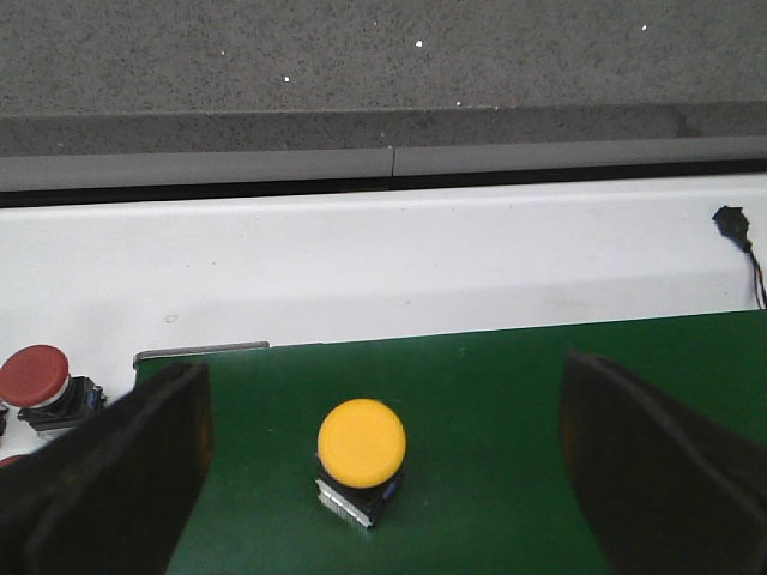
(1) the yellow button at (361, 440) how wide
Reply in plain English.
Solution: The span of the yellow button at (361, 440) from edge to edge is 3.8 centimetres.
